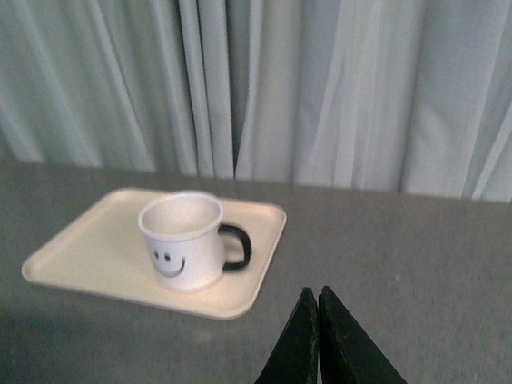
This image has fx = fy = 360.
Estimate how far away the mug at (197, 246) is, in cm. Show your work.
Physical size ~ 11.9 cm
Edges: (171, 193), (215, 281)
Size in pixels = sqrt((215 - 171)**2 + (281 - 193)**2) = 98 px
Depth = focal length * physical size / size in pixels = 360 * 11.9 / 98 = 43.7 cm
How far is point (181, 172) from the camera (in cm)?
70.2
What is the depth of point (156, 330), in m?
0.380
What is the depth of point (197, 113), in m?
0.608
